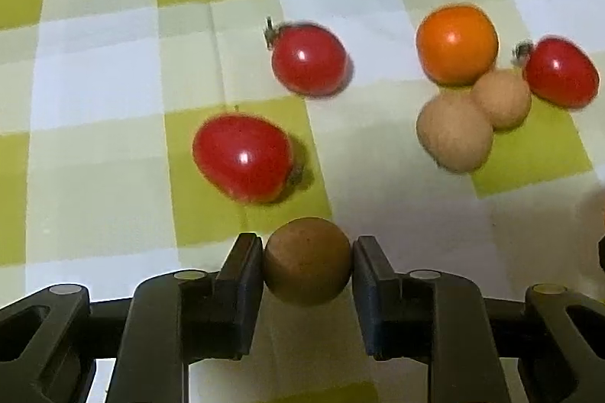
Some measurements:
Q1. Pushing the green-and-white checked cloth seen at column 26, row 86 leftward: does that bring it nearer the image centre?
A1. no

Q2. Which way, left or right, should you tell someone standing in front of the camera and facing it to turn so the green-and-white checked cloth seen at column 26, row 86 is straight ahead?
A2. right

